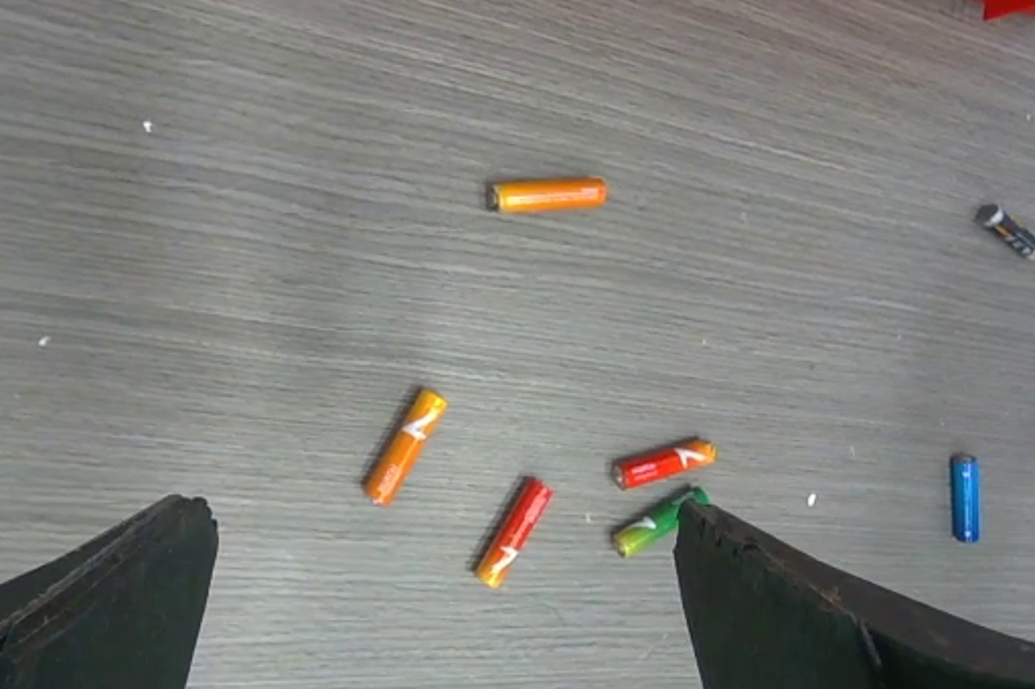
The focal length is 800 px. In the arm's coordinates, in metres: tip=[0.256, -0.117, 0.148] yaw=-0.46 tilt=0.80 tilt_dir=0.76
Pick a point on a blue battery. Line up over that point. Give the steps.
Blue battery: at (967, 475)
Going straight down, the gripper lands at: (315, 423)
Offset right in the picture ≈ 0.308 m
Offset up in the picture ≈ -0.037 m
Picture right, in the arm's axes = (cos(yaw), sin(yaw)) = (cos(-0.46), sin(-0.46)) = (0.896, -0.444)
Picture up, in the arm's axes = (-sin(yaw), cos(yaw)) = (0.444, 0.896)
Move = offset right · picture right + offset up · picture up = 0.308 · (0.896, -0.444) + (-0.037) · (0.444, 0.896) = (0.260, -0.170) m
Target = tip + move = (0.256, -0.117) + (0.260, -0.170) = (0.516, -0.287) m
Length of the move = √(0.260² + (-0.170)²) = 0.311 m
Already lined up (within 0.02 m)? 0.311 ≥ 0.02, so no
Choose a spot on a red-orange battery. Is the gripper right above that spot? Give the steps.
Red-orange battery: at (533, 497)
Going straight down, the gripper lands at: (315, 423)
Offset right in the picture ≈ 0.080 m
Offset up in the picture ≈ -0.031 m
Picture right, in the arm's axes = (cos(yaw), sin(yaw)) = (cos(-0.46), sin(-0.46)) = (0.896, -0.444)
Picture up, in the arm's axes = (-sin(yaw), cos(yaw)) = (0.444, 0.896)
Move = offset right · picture right + offset up · picture up = 0.080 · (0.896, -0.444) + (-0.031) · (0.444, 0.896) = (0.058, -0.063) m
Target = tip + move = (0.256, -0.117) + (0.058, -0.063) = (0.314, -0.180) m
Length of the move = √(0.058² + (-0.063)²) = 0.086 m
Lined up (within 0.02 m)? 0.086 ≥ 0.02, so no
